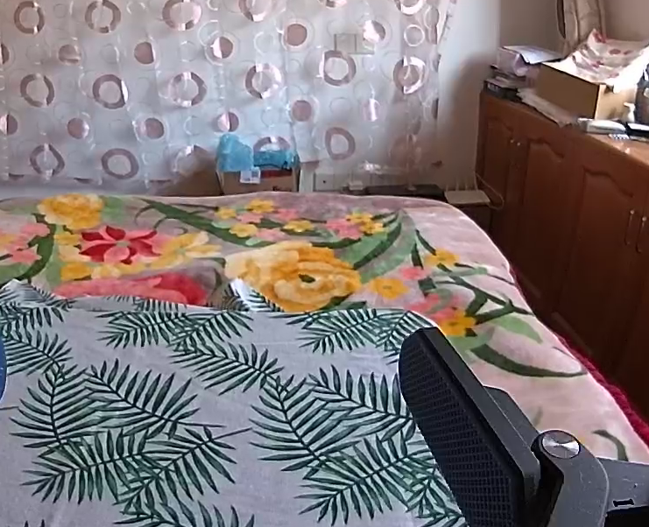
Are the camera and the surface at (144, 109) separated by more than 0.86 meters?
yes

